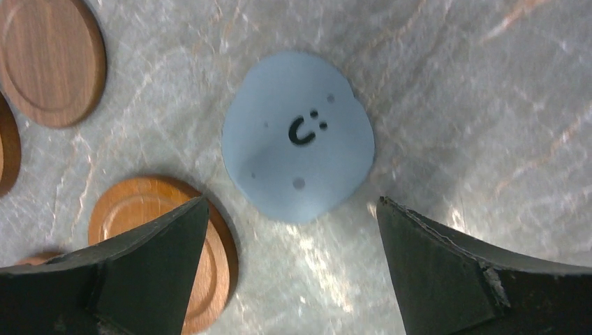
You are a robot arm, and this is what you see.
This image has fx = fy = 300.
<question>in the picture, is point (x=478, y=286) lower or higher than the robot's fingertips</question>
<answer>Lower.</answer>
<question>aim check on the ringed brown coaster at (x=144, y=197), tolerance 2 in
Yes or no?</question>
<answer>no</answer>
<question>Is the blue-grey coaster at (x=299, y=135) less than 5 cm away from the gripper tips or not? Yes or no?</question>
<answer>yes</answer>
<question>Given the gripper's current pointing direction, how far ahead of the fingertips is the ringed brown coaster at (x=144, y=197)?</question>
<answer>Roughly 2.1 cm.</answer>
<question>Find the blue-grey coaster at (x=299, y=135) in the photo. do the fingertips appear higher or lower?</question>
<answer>Lower.</answer>
